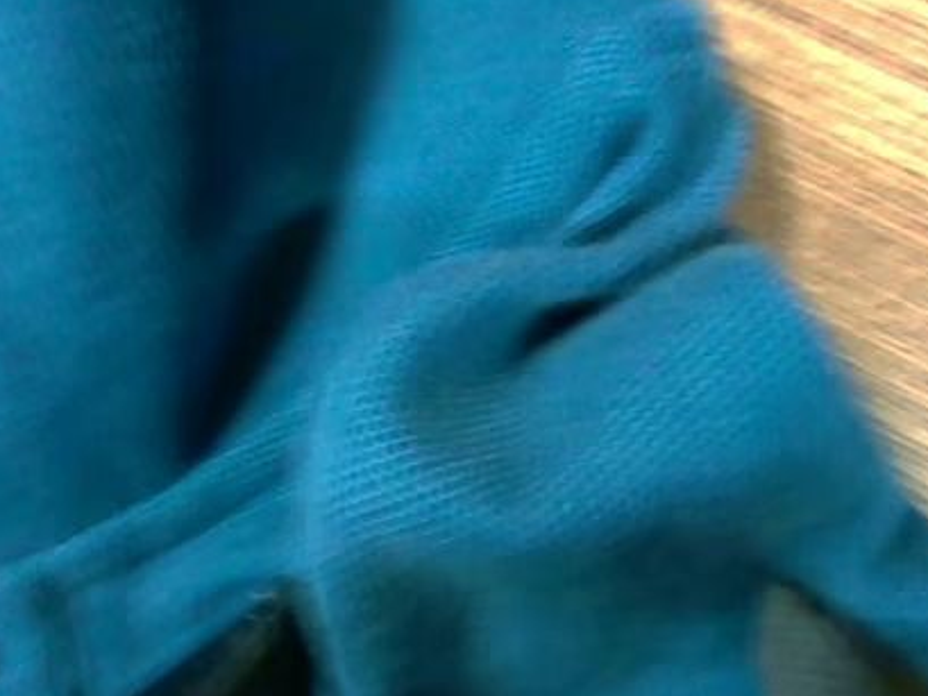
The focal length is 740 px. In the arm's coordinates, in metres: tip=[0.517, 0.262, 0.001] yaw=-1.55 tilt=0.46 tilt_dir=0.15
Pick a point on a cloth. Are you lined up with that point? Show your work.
Cloth: pixel (318, 323)
Where the gripper would land: (554, 614)
Gap right in the image ~ -0.034 m
Gap up in the image ~ 0.038 m
Image right, in the arm's axes = (cos(yaw), sin(yaw)) = (cos(-1.55), sin(-1.55)) = (0.021, -1.000)
Image up, in the arm's axes = (-sin(yaw), cos(yaw)) = (1.000, 0.021)
Move = gap right * image right + gap up * image up = -0.034 * (0.021, -1.000) + 0.038 * (1.000, 0.021) = (0.037, 0.035) m
New position = tip + move = (0.517, 0.262) + (0.037, 0.035) = (0.554, 0.297) m
Length of the move = sqrt(0.037**2 + 0.035**2) = 0.051 m
Lined up (within 0.02 m)? 0.051 >= 0.02, so no
